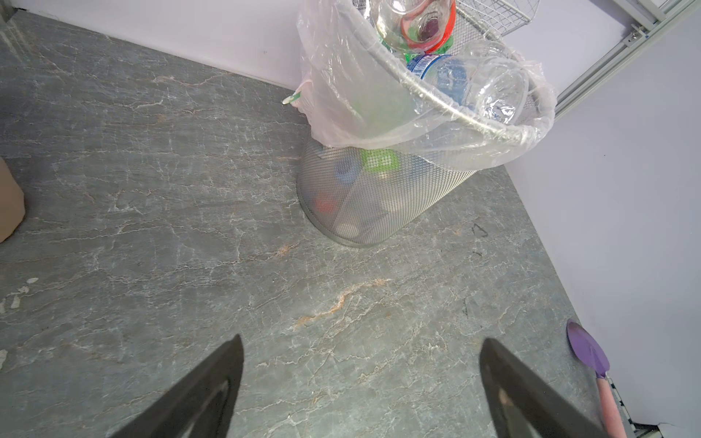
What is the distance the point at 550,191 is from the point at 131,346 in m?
0.976

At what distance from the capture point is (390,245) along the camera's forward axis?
46.0cm

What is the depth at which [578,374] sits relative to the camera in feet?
1.640

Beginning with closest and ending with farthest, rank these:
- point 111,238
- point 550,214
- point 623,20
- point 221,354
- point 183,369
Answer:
point 221,354 < point 183,369 < point 111,238 < point 623,20 < point 550,214

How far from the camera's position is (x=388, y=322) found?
1.274 ft

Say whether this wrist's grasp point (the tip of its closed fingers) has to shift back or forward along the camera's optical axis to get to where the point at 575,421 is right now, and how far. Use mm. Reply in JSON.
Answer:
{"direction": "back", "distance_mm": 35}

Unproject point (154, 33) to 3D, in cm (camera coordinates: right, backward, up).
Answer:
(-37.3, -45.6, 31.5)

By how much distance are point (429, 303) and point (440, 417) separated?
15.0 cm

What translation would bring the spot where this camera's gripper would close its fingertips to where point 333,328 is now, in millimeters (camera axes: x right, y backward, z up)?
(-31, -258, -100)

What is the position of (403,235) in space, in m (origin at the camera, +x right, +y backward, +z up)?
(0.096, -0.484, -0.037)

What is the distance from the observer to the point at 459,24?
0.348 meters

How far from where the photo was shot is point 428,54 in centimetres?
26.2

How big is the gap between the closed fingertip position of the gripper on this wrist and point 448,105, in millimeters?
172

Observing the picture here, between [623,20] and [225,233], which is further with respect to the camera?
[623,20]

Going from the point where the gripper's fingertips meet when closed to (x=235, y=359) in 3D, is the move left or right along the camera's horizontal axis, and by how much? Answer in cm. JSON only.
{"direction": "left", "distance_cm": 4.3}

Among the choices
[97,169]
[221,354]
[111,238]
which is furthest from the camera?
[97,169]

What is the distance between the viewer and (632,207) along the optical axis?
583 millimetres

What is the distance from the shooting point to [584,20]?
0.540 meters

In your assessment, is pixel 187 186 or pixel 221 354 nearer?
pixel 221 354

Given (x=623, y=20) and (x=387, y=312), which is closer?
(x=387, y=312)

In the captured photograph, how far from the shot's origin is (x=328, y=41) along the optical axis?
0.674 ft

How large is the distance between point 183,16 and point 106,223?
36.9 cm

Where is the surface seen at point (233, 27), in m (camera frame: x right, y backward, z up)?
(-0.231, -0.465, 0.331)

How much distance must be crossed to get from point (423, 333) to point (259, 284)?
0.882 feet

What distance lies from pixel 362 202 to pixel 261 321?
0.640 feet

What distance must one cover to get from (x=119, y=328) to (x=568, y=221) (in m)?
0.962

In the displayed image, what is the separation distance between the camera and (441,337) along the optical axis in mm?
413
